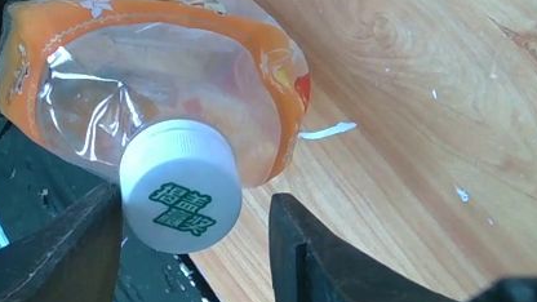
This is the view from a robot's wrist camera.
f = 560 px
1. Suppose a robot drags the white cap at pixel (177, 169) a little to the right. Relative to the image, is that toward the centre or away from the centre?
Toward the centre.
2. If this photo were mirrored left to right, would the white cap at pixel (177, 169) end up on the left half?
No.
